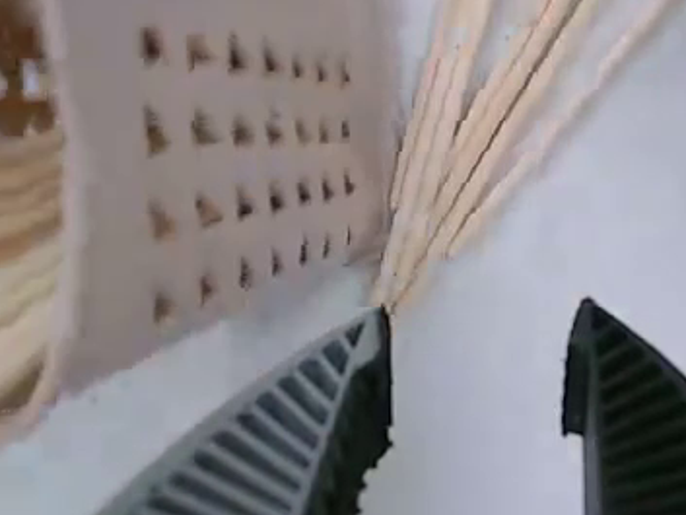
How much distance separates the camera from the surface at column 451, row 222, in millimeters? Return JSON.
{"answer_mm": 284}

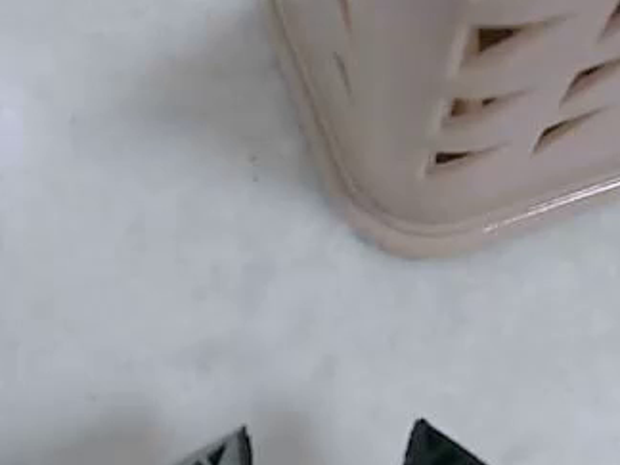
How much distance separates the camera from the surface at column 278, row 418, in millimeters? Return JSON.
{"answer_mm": 147}

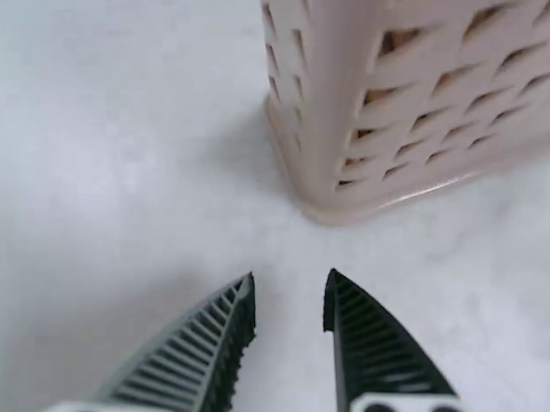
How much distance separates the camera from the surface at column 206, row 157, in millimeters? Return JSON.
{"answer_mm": 173}

